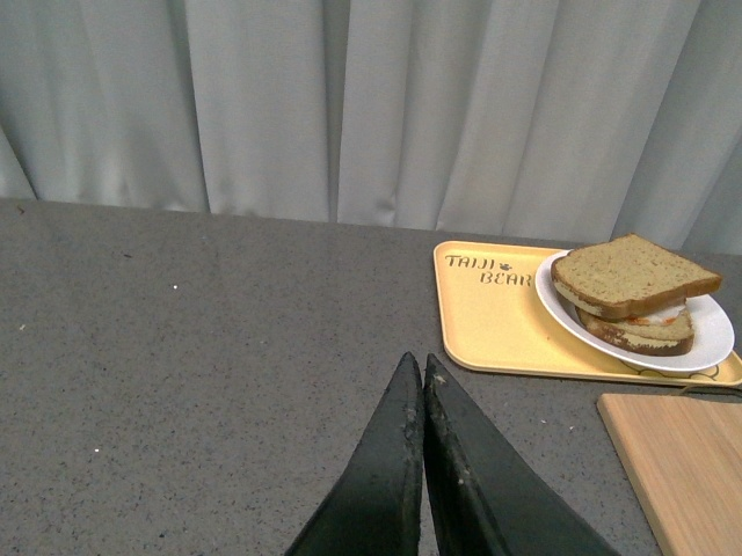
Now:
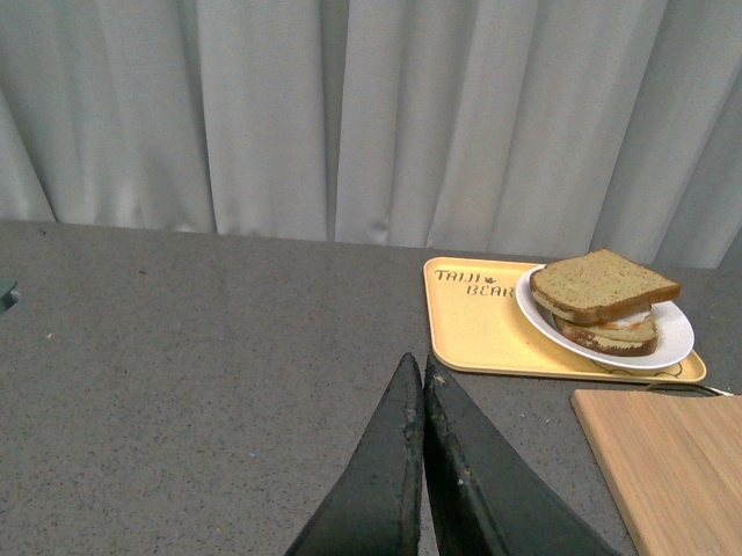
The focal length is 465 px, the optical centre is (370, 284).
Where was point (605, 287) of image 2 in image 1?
[636, 278]
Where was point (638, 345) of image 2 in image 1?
[672, 344]
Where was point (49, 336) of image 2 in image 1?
[22, 328]
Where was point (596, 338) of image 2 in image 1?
[626, 336]
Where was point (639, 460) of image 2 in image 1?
[677, 477]
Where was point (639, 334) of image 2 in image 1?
[673, 331]
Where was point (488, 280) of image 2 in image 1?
[504, 267]
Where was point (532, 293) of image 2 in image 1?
[554, 283]
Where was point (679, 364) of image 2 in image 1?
[717, 365]
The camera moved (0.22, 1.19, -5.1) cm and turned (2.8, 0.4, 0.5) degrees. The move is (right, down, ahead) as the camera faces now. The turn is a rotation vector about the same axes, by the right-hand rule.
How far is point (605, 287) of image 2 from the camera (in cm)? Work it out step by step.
In image 1: (636, 278)
Lens distortion: small
Without the rotation = (636, 278) rotated by (-2.8, -0.4, -0.5) degrees = (632, 298)
Parallax in x = 632 - 605 = 27 px
Pixels from centre = 632 - 370 = 262 px
Depth = (focal length · move right - pixels from centre · move ahead) / parallax = (465 · 0.22 - 262 · (-5.1)) / 27 = (102.3 - (-1336.2)) / 27 = 1438.5 / 27 = 53.3 cm
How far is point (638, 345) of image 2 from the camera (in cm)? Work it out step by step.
In image 1: (672, 344)
Lens distortion: small
Without the rotation = (672, 344) rotated by (-2.8, -0.4, -0.5) degrees = (670, 364)
Parallax in x = 670 - 638 = 32 px
Pixels from centre = 670 - 370 = 300 px
Depth = (focal length · move right - pixels from centre · move ahead) / parallax = (465 · 0.22 - 300 · (-5.1)) / 32 = (102.3 - (-1530)) / 32 = 1632.3 / 32 = 51.0 cm
